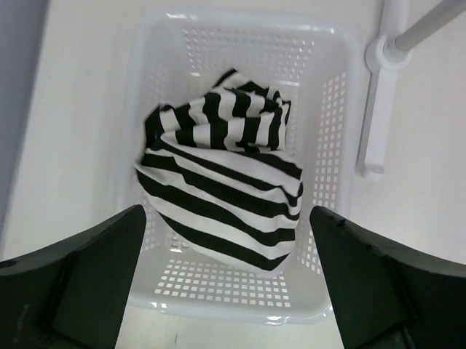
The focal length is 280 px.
In the left-right direction, how far is the perforated basket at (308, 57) from the fingers?
Options: left by 0.096 meters | right by 0.096 meters
right by 0.096 meters
Is the perforated basket still farther away than 0.12 meters along the line the tool tip is pointing?
Options: No | Yes
Yes
